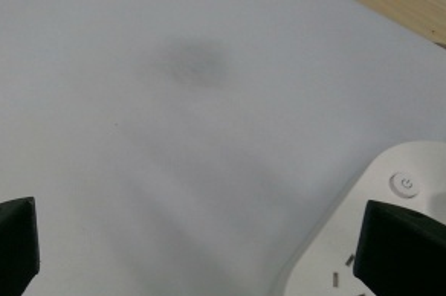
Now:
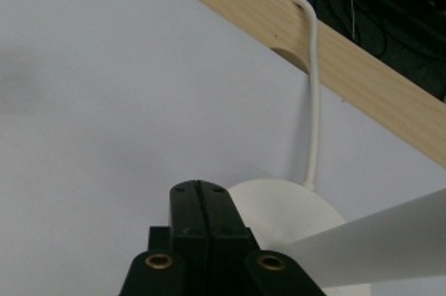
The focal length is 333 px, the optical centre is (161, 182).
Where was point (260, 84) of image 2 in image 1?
[419, 71]
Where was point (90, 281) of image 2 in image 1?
[268, 210]
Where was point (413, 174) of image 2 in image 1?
out of view
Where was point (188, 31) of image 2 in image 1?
[348, 27]
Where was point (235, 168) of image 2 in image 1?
[394, 139]
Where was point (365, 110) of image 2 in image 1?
out of view
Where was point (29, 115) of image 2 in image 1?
[219, 88]
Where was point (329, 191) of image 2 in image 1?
out of view
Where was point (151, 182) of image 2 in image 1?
[318, 143]
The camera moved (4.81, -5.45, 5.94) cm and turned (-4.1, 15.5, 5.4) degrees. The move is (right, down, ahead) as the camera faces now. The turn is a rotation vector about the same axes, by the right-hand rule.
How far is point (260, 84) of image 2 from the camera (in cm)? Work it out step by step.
Same point in image 1: (419, 71)
Lens distortion: small
With the camera's turn undone = (419, 71) rotated by (4.1, -15.5, -5.4) degrees = (291, 45)
Disparity in y = 45 − 84 = -39 px
Pixels from centre = 45 − 182 = -137 px
Depth = (focal length × move down − pixels from centre × move ahead) / disparity = (333 × (-5.45) − (-137) × 5.94) / (-39) = (-1814.85 − (-813.78)) / (-39) = -1001.07 / (-39) = 25.7 cm
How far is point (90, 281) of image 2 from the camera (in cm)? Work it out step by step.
Same point in image 1: (268, 210)
Lens distortion: small
With the camera's turn undone = (268, 210) rotated by (4.1, -15.5, -5.4) degrees = (175, 180)
Disparity in y = 180 − 281 = -101 px
Pixels from centre = 180 − 182 = -2 px
Depth = (focal length × move down − pixels from centre × move ahead) / disparity = (333 × (-5.45) − (-2) × 5.94) / (-101) = (-1814.85 − (-11.88)) / (-101) = -1802.97 / (-101) = 17.9 cm
